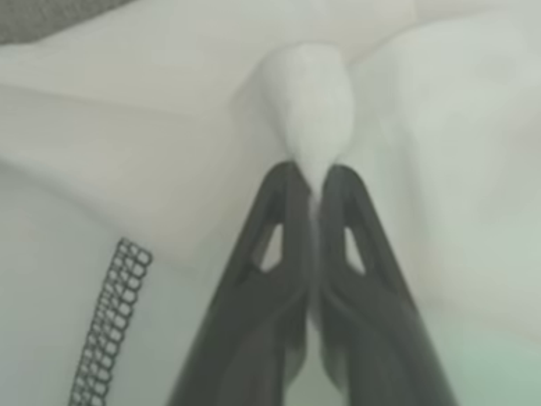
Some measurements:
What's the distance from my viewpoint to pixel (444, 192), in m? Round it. Estimated at 0.12 m.
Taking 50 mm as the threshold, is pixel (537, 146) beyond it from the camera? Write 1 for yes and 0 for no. 1
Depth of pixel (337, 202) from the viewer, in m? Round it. 0.10 m, roughly.
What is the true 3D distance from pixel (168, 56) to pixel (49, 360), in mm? I'd say 65 mm.
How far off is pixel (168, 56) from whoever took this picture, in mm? About 135 mm.
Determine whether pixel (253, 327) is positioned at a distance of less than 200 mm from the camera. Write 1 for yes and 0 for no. 1
